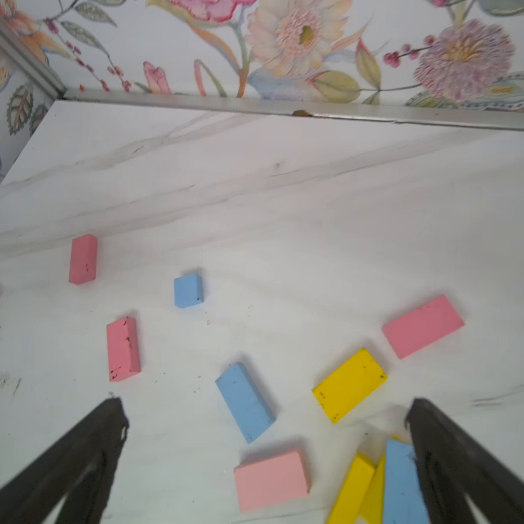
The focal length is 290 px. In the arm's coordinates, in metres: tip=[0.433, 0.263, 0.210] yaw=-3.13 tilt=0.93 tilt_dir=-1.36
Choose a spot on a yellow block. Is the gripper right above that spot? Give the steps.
Yellow block: at (356, 379)
Spot straight below the gripper: (318, 406)
Gap right in the picture ~ 0.035 m
Gap up in the picture ~ 0.021 m
Picture right, in the arm's axes = (cos(yaw), sin(yaw)) = (cos(-3.13), sin(-3.13)) = (-1.000, -0.012)
Picture up, in the arm's axes = (-sin(yaw), cos(yaw)) = (0.012, -1.000)
Move = gap right * picture right + gap up * picture up = 0.035 * (-1.000, -0.012) + 0.021 * (0.012, -1.000) = (-0.035, -0.021) m
Target = tip + move = (0.433, 0.263) + (-0.035, -0.021) = (0.398, 0.242) m
Length of the move = sqrt((-0.035)**2 + (-0.021)**2) = 0.041 m
Lined up (within 0.02 m)? 0.041 >= 0.02, so no
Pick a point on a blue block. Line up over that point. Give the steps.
Blue block: at (253, 417)
Spot straight below the gripper: (318, 406)
Gap right in the picture ~ -0.058 m
Gap up in the picture ~ -0.008 m
Picture right, in the arm's axes = (cos(yaw), sin(yaw)) = (cos(-3.13), sin(-3.13)) = (-1.000, -0.012)
Picture up, in the arm's axes = (-sin(yaw), cos(yaw)) = (0.012, -1.000)
Move = gap right * picture right + gap up * picture up = -0.058 * (-1.000, -0.012) + (-0.008) * (0.012, -1.000) = (0.058, 0.009) m
Target = tip + move = (0.433, 0.263) + (0.058, 0.009) = (0.491, 0.272) m
Length of the move = sqrt(0.058**2 + 0.009**2) = 0.059 m
Lined up before moving (within 0.02 m)? 0.059 >= 0.02, so no
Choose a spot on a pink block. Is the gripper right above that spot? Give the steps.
Pink block: at (434, 321)
Spot straight below the gripper: (318, 406)
Gap right in the picture ~ 0.107 m
Gap up in the picture ~ 0.064 m
Picture right, in the arm's axes = (cos(yaw), sin(yaw)) = (cos(-3.13), sin(-3.13)) = (-1.000, -0.012)
Picture up, in the arm's axes = (-sin(yaw), cos(yaw)) = (0.012, -1.000)
Move = gap right * picture right + gap up * picture up = 0.107 * (-1.000, -0.012) + 0.064 * (0.012, -1.000) = (-0.106, -0.065) m
Target = tip + move = (0.433, 0.263) + (-0.106, -0.065) = (0.327, 0.198) m
Length of the move = sqrt((-0.106)**2 + (-0.065)**2) = 0.124 m
Lined up (within 0.02 m)? 0.124 >= 0.02, so no
